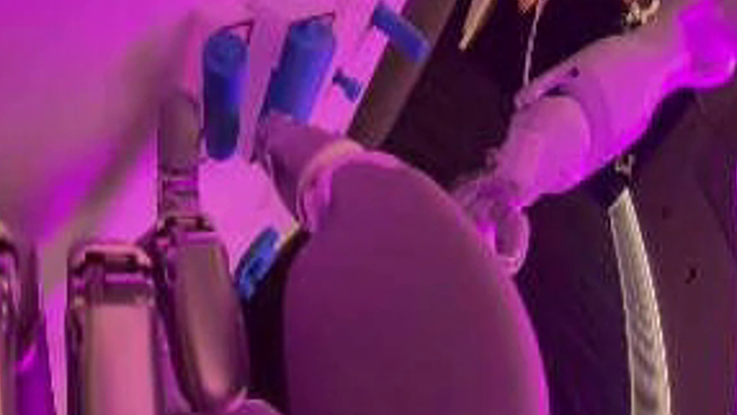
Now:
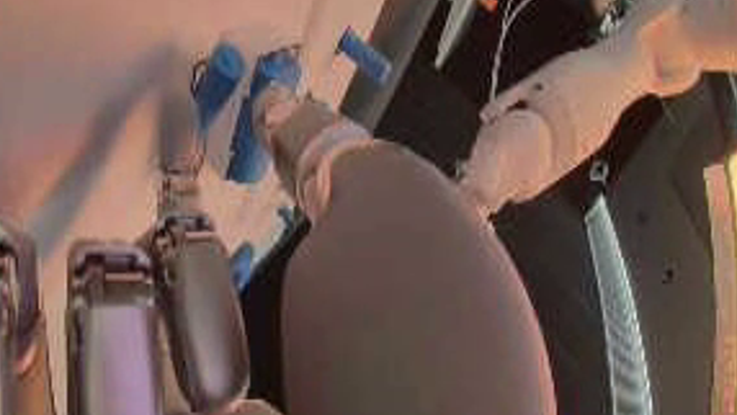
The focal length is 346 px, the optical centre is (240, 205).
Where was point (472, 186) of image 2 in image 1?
[506, 176]
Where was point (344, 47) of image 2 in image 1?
[376, 21]
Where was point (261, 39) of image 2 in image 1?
[293, 6]
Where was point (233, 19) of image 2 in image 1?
out of view
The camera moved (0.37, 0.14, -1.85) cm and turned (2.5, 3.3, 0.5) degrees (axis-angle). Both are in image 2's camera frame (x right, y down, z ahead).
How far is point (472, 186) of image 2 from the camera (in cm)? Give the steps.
In image 1: (506, 176)
Lens distortion: too large to triangulate
Depth by eye ≈ 36.3 cm
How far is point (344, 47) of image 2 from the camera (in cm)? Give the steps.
In image 1: (376, 21)
Lens distortion: too large to triangulate
Depth by eye ≈ 25.3 cm
